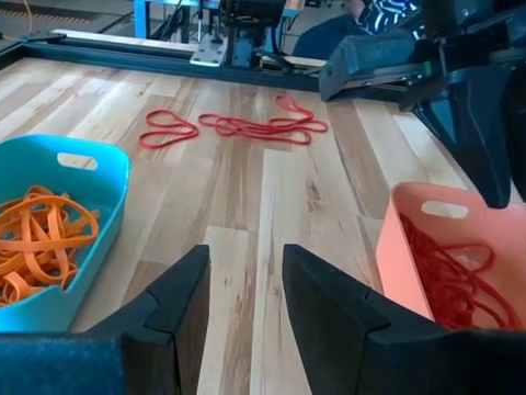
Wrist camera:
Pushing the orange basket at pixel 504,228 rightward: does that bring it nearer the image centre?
no
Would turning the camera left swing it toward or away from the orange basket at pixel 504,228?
away from
